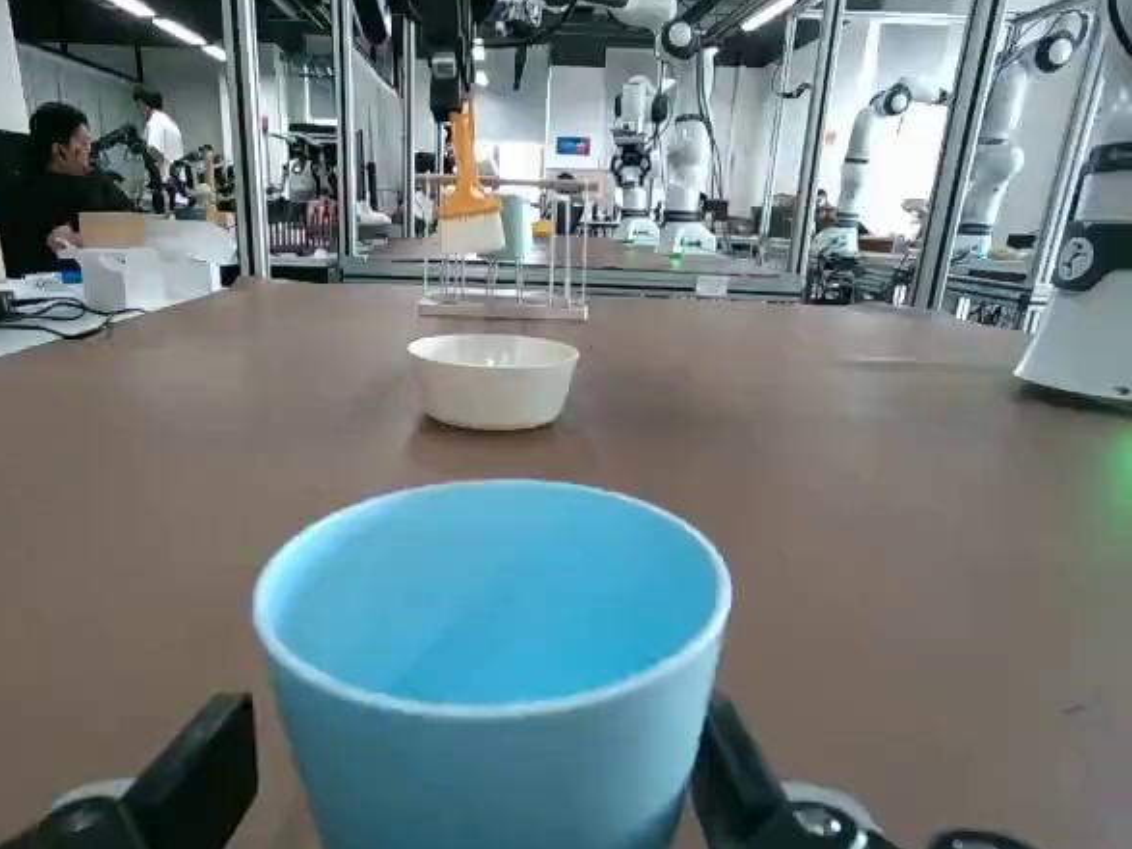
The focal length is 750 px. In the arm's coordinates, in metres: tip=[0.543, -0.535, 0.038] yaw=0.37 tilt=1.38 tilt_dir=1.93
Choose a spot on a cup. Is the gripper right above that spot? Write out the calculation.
Cup: at (492, 666)
Spot straight below the gripper: (478, 714)
Error right in the image ~ 0.002 m
Error up in the image ~ 0.008 m
Image right, in the arm's axes = (cos(yaw), sin(yaw)) = (cos(0.37), sin(0.37)) = (0.932, 0.362)
Image up, in the arm's axes = (-sin(yaw), cos(yaw)) = (-0.362, 0.932)
Move = error right * image right + error up * image up = 0.002 * (0.932, 0.362) + 0.008 * (-0.362, 0.932) = (-0.001, 0.008) m
New position = tip + move = (0.543, -0.535) + (-0.001, 0.008) = (0.542, -0.527) m
Distance to move = sqrt((-0.001)**2 + 0.008**2) = 0.008 m
Lined up (within 0.02 m)? 0.008 < 0.02, so yes
